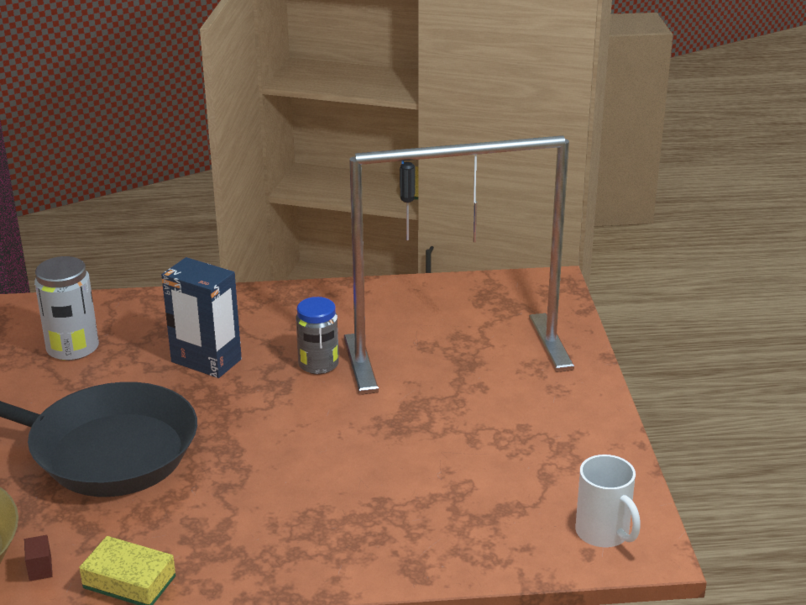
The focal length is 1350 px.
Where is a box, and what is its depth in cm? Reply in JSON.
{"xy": [201, 317], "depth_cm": 207.9}
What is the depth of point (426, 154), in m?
1.974
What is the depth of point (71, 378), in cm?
212.9
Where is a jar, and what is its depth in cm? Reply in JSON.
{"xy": [66, 307], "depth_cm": 211.5}
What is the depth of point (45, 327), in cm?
214.5
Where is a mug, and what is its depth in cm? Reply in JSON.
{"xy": [606, 502], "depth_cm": 174.8}
